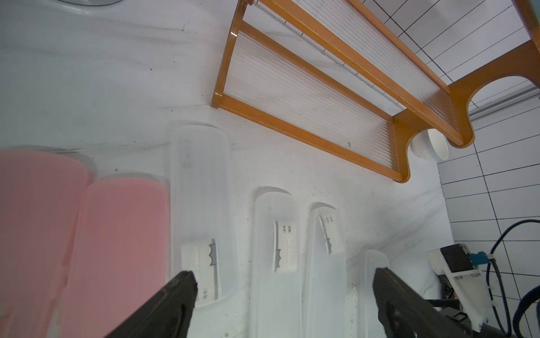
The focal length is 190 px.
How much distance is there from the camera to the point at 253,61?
1.175ft

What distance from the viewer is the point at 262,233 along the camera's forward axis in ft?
0.94

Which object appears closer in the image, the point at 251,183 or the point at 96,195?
the point at 96,195

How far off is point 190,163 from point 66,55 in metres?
0.18

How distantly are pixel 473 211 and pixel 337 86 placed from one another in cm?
59.7

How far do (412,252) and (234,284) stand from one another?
0.46m

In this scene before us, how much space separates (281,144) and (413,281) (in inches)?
17.30

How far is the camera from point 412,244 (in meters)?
0.49

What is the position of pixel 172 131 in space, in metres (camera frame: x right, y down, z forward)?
(-0.144, -0.049, 0.259)

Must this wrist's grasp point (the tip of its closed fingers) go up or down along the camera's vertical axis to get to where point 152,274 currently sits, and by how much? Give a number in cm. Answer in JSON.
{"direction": "down", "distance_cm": 5.4}

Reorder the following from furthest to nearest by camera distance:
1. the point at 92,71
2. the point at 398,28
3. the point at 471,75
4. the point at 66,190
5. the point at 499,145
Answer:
the point at 499,145 → the point at 398,28 → the point at 471,75 → the point at 92,71 → the point at 66,190

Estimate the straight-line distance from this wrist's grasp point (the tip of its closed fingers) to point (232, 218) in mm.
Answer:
186

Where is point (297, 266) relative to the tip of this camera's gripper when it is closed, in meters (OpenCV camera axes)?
(0.032, 0.094, 0.206)

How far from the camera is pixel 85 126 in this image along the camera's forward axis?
21.2cm

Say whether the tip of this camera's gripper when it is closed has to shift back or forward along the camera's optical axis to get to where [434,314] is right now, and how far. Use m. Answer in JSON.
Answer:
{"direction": "back", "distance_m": 0.026}

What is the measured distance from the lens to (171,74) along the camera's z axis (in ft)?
0.92

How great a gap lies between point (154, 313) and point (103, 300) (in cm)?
18.3

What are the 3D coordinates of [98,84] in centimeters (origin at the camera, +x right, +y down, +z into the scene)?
(-21.7, -9.7, 23.0)

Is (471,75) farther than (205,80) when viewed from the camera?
Yes

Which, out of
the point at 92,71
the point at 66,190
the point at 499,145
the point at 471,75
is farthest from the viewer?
the point at 499,145

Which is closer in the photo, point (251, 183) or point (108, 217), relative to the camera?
point (108, 217)

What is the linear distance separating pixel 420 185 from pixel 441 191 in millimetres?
132

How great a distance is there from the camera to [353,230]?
390 millimetres

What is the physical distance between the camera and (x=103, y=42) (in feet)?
0.80

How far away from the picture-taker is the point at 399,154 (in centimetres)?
52.1

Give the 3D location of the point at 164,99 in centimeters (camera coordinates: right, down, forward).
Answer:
(-15.9, -9.1, 26.4)

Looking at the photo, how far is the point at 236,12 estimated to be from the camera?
0.27 m
